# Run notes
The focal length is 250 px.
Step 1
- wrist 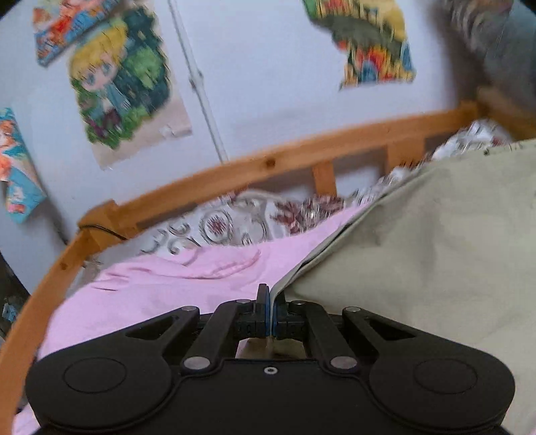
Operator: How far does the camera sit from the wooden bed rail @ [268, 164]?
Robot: 52.4 cm
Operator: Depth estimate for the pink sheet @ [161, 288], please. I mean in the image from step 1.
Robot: 32.8 cm
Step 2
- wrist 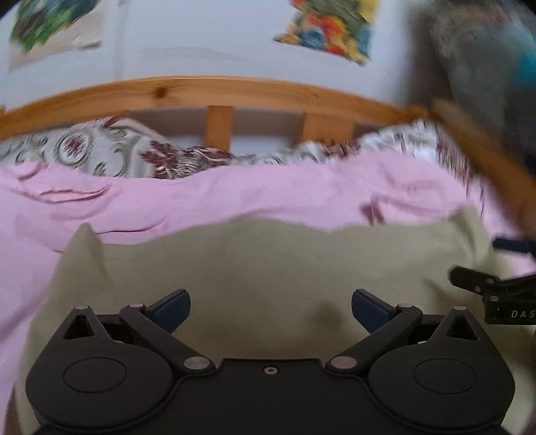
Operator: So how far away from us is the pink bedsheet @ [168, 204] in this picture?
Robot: 33.3 cm
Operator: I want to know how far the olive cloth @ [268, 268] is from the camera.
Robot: 22.1 cm
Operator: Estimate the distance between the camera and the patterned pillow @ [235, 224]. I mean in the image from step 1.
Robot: 48.9 cm
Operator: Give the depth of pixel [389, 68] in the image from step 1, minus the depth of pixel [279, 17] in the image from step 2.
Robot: 10.0 cm
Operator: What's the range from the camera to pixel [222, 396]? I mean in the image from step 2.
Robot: 4.7 cm
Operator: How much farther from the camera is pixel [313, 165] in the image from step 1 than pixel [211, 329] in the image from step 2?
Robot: 35.9 cm
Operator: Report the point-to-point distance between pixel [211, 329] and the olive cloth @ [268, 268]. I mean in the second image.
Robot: 7.3 cm
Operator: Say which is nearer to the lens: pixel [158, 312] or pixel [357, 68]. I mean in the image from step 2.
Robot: Pixel [158, 312]
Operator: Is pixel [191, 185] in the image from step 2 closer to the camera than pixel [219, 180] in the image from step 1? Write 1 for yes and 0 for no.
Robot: 1
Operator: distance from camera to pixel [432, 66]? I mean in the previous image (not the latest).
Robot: 48.1 cm
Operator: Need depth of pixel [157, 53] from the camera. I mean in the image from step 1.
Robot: 42.6 cm
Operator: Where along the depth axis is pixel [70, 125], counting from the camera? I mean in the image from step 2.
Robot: 33.1 cm
